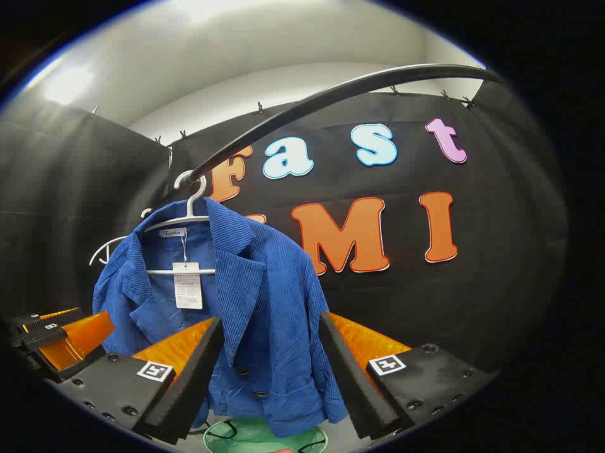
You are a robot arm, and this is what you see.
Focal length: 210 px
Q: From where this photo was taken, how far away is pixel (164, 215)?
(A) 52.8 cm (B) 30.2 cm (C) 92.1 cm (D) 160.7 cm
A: (B) 30.2 cm
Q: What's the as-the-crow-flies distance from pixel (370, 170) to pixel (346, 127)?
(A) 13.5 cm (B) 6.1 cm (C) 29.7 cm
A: (C) 29.7 cm
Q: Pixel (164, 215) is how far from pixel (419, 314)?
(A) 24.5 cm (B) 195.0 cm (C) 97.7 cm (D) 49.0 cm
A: (C) 97.7 cm
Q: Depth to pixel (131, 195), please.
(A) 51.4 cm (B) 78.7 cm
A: (B) 78.7 cm
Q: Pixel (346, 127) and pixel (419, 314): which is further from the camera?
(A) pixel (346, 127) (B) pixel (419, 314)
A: (A) pixel (346, 127)
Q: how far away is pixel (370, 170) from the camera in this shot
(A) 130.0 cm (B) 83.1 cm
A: (B) 83.1 cm
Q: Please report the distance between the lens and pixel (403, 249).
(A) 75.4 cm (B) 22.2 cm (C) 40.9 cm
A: (A) 75.4 cm
